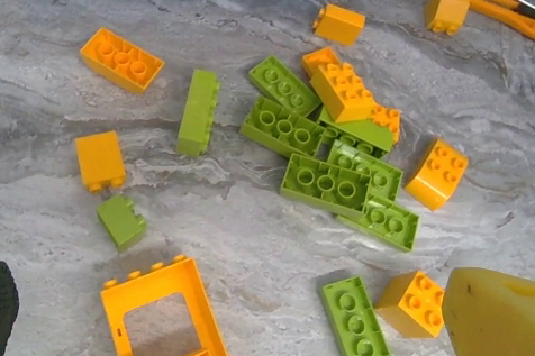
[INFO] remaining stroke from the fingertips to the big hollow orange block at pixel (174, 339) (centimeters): 13.9
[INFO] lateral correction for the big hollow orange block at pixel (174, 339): left
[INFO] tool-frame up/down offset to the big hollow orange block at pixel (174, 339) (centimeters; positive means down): 19.0
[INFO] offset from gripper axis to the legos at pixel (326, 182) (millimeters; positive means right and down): 81, 118
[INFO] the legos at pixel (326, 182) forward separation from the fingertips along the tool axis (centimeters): 22.6
